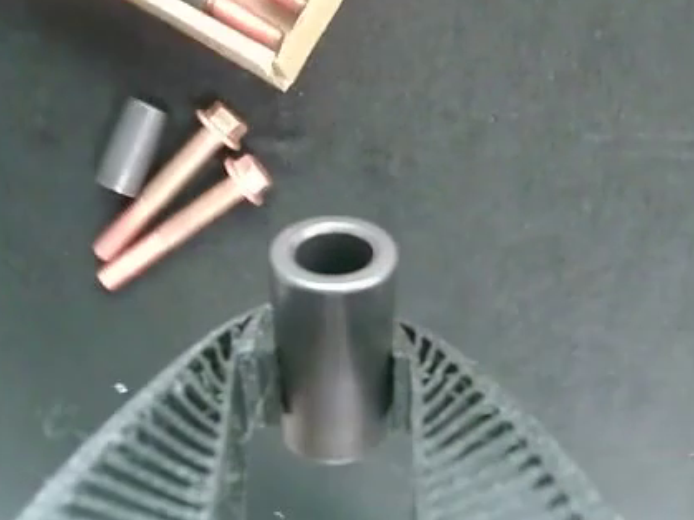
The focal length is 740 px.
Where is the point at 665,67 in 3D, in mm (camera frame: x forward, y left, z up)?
(281, -122, 74)

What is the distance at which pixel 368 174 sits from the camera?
11.50 inches

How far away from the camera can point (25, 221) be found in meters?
0.303

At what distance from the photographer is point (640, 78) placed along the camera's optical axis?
28.2 cm

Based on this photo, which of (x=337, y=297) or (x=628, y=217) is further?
(x=628, y=217)

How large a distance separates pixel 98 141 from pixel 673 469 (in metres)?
0.257

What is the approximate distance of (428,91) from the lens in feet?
0.950

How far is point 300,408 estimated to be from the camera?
12.6 centimetres

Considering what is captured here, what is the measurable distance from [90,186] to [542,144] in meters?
0.179

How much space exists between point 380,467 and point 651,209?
145 millimetres

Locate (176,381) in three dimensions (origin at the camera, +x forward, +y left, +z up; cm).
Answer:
(11.2, 2.5, -1.8)

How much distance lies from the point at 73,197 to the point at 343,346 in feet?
0.713

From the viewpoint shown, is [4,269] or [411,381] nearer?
[411,381]

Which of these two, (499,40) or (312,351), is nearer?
(312,351)

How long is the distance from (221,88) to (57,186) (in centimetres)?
7.6

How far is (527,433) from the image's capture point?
3.98 inches

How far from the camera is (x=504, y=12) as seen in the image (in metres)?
0.286

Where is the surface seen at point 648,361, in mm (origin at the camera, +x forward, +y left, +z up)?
(285, -116, -39)

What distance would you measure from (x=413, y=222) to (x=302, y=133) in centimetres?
5.6

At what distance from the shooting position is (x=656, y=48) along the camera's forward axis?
281 mm

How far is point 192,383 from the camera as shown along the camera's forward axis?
11.2 centimetres
